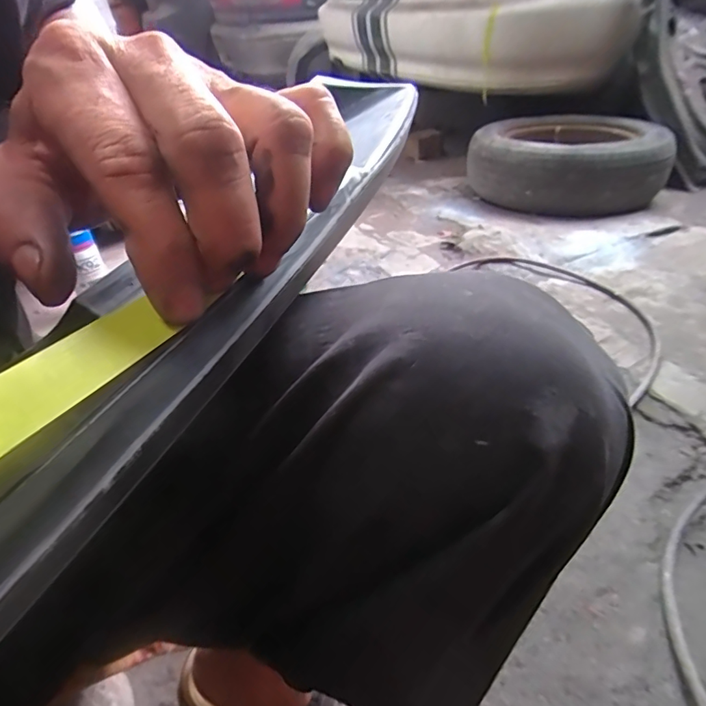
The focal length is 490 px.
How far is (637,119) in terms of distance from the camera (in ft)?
5.38

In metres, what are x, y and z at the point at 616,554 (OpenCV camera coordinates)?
(0.333, 0.255, 0.614)

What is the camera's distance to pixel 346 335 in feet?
0.62

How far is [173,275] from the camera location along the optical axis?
0.14m

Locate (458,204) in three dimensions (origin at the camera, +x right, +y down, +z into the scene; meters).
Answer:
(0.334, -0.470, 1.538)

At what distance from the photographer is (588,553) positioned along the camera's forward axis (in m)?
0.62

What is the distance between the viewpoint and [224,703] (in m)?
0.45

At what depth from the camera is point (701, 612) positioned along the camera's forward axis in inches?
22.38

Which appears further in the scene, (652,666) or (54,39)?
(652,666)

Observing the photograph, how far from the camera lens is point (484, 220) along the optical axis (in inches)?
54.76

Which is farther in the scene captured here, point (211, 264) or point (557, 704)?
point (557, 704)

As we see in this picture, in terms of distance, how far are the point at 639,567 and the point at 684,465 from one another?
0.643ft

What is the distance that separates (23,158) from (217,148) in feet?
0.27

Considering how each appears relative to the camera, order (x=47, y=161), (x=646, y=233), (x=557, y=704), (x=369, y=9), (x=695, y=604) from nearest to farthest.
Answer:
(x=47, y=161) → (x=557, y=704) → (x=695, y=604) → (x=646, y=233) → (x=369, y=9)

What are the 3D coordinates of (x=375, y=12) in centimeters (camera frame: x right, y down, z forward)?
(9.0, -136.5, 194.6)

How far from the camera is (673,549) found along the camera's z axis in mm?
606

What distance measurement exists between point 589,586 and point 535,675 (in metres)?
0.12

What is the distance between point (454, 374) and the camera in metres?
0.16

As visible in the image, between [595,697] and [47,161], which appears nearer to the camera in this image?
[47,161]

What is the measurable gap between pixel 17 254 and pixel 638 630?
673 mm

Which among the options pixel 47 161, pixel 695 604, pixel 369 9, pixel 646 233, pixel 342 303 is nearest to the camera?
pixel 47 161

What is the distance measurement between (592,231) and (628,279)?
0.839 feet

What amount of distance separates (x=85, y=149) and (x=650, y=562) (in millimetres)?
715
